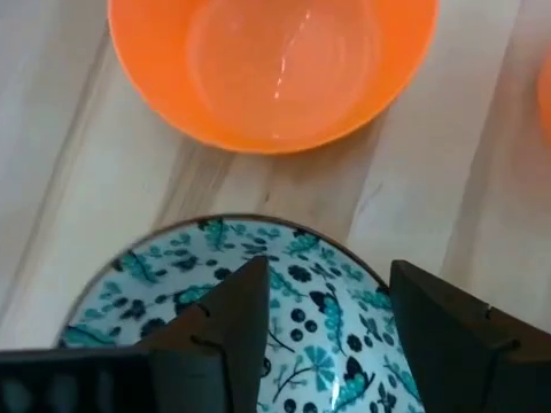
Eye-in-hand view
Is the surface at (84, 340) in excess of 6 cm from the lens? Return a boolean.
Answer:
true
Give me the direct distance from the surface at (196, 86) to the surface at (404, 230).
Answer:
roughly 11.8 cm
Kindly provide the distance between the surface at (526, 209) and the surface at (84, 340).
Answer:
roughly 19.1 cm
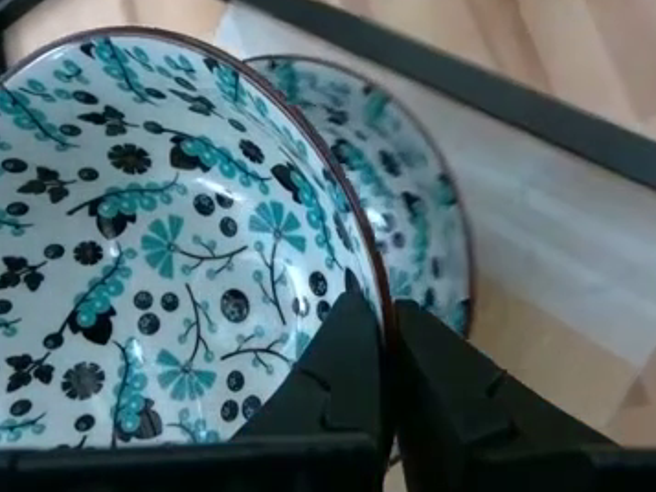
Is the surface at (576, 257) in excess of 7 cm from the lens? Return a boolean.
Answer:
true
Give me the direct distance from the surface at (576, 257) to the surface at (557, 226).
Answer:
roughly 1.1 cm
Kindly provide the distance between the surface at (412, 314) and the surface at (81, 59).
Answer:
roughly 8.7 cm
